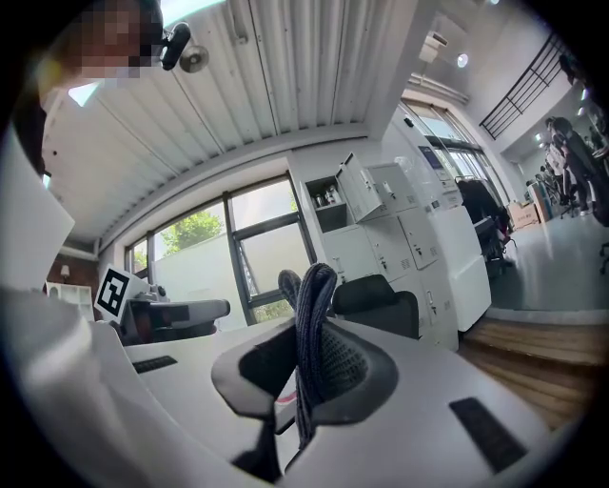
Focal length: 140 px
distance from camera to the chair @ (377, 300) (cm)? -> 72.4 centimeters
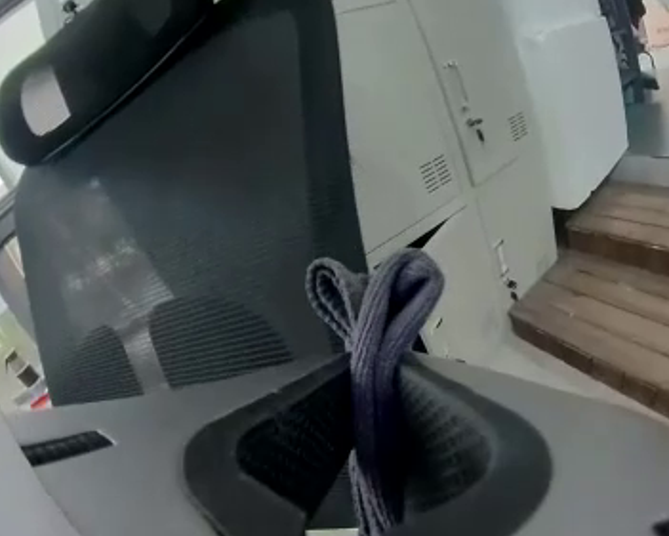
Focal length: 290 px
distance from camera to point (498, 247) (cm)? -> 67.2 centimeters
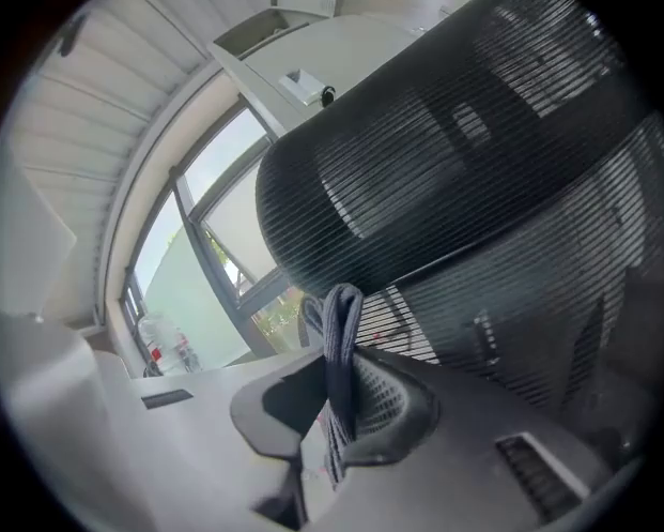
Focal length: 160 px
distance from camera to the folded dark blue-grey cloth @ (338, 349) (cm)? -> 9.3 centimeters
